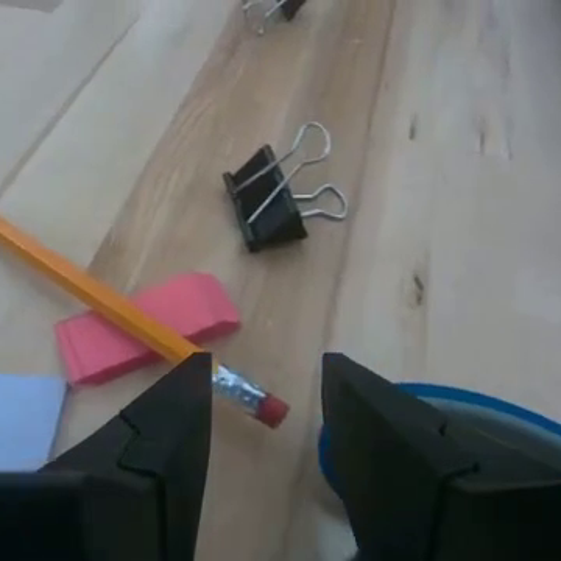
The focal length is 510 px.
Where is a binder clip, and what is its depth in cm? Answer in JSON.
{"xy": [265, 201], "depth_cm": 16.0}
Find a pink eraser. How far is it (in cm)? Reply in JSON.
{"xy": [189, 304], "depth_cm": 14.8}
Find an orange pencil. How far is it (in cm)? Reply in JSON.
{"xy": [158, 335], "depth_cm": 13.5}
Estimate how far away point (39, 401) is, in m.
0.13
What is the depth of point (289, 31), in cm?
24.1
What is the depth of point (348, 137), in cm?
19.6
